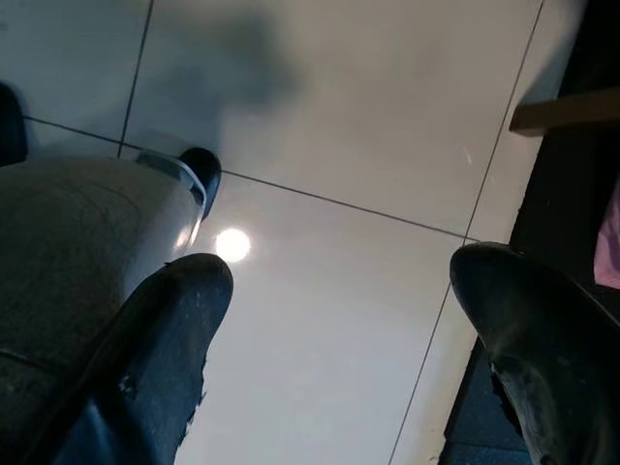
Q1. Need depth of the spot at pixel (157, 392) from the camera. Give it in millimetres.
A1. It's about 64mm away.

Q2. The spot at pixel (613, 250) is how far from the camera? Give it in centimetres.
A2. Roughly 57.5cm.

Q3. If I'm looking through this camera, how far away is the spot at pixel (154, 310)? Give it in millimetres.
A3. 67mm.

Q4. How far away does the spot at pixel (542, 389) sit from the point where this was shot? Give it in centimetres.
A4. About 7.0cm from the camera.

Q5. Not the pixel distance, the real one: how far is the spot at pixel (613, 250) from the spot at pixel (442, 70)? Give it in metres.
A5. Best guess: 0.369m.

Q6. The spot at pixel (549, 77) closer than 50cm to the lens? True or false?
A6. False.

